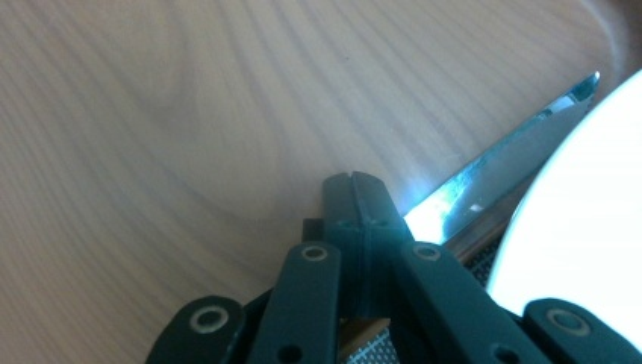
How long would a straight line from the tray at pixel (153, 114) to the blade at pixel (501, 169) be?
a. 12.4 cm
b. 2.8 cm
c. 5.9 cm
a
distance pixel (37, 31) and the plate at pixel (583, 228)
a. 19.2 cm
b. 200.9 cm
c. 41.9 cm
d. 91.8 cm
a
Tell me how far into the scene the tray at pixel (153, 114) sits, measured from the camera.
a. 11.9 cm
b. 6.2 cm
a
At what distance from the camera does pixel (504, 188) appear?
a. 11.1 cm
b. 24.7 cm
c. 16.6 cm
a
